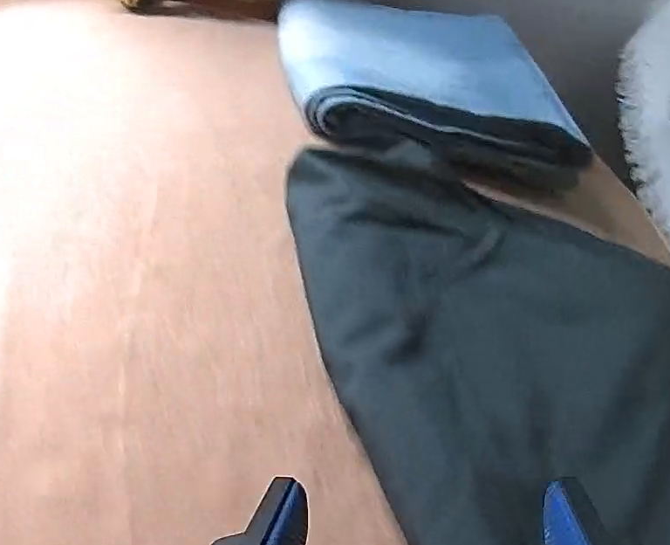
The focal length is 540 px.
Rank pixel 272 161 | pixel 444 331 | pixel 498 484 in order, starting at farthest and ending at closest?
pixel 272 161, pixel 444 331, pixel 498 484

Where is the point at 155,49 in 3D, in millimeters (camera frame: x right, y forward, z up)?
(-119, 312, 145)

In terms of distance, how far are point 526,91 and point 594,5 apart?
24.8 cm

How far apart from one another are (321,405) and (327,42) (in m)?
0.27

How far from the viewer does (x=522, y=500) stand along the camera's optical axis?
0.15 m

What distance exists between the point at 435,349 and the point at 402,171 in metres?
0.10

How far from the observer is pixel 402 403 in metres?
0.17

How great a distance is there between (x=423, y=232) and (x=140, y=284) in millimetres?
122

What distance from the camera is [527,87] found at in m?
0.38

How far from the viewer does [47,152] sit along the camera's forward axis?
213 millimetres

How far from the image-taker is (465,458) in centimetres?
15.9

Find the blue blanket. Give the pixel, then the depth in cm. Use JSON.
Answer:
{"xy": [428, 75], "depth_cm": 35.2}

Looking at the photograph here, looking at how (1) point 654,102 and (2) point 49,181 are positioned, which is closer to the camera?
(2) point 49,181

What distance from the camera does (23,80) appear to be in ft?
0.80

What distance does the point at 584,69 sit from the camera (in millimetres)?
554

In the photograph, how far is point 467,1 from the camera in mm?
494

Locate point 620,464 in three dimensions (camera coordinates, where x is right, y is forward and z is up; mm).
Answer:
(107, 172, -71)

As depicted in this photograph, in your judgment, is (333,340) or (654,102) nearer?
(333,340)
